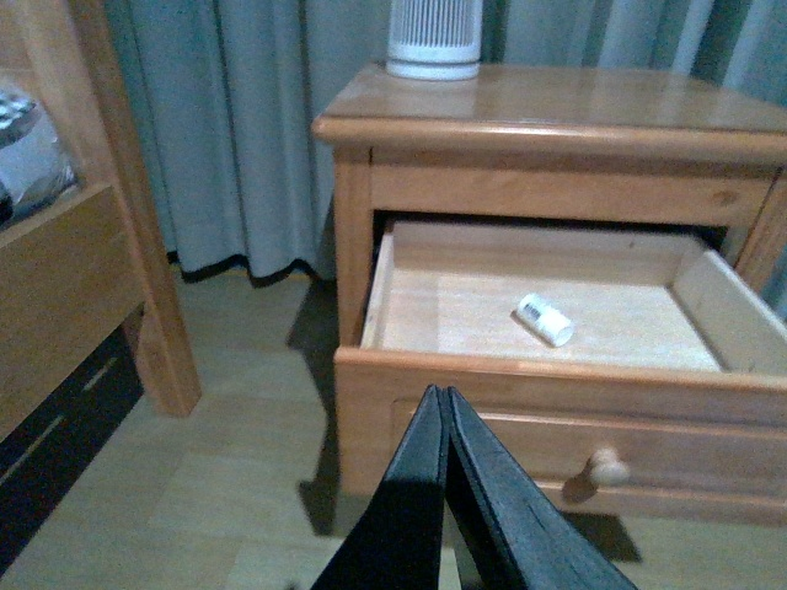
The knob: left or right of the hand? Tell me briefly. Going by the photo, right.
State the lateral offset of the drawer at [567, 400] with respect to the gripper tips. (in meters) Round it. Tell me briefly. 0.10 meters right, roughly.
Is the knob higher or lower than the gripper's aim point in the wrist camera, and by what distance in meters? Round it. Tell me briefly. Shift 0.18 meters down to line up.
I need the approach-axis distance from the fingertips to the knob. (in meters) Round it. Tell me briefly. About 0.14 meters, forward only.
gripper pushed 0.22 meters where it points... still short of the drawer at [567, 400]? Return a boolean. false
